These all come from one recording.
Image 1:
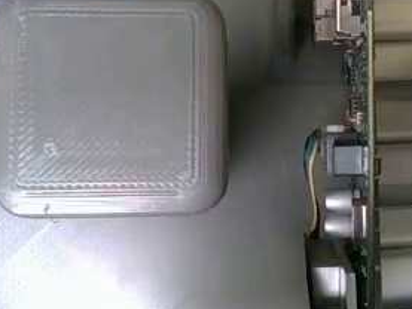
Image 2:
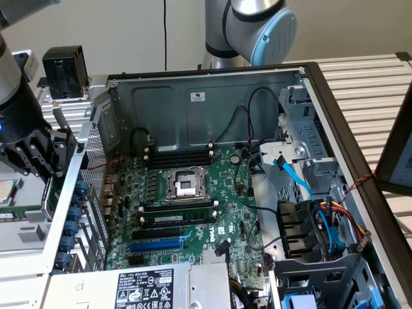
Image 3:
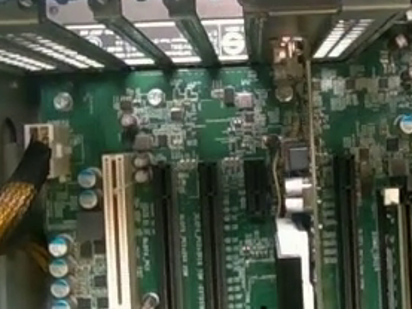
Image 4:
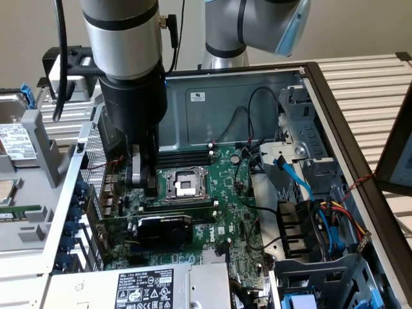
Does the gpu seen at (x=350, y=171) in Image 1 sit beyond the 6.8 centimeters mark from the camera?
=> yes
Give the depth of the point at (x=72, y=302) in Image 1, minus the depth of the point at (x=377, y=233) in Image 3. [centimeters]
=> -5.6 centimeters
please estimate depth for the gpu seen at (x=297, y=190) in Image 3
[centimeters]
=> approximately 20.8 centimeters
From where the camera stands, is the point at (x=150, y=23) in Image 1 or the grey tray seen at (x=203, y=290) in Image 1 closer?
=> the point at (x=150, y=23) in Image 1
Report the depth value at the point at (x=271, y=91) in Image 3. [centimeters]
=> approximately 26.9 centimeters
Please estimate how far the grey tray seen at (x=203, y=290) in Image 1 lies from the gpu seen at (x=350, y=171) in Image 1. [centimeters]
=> approximately 9.5 centimeters
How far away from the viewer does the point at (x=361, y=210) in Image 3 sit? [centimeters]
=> approximately 26.7 centimeters
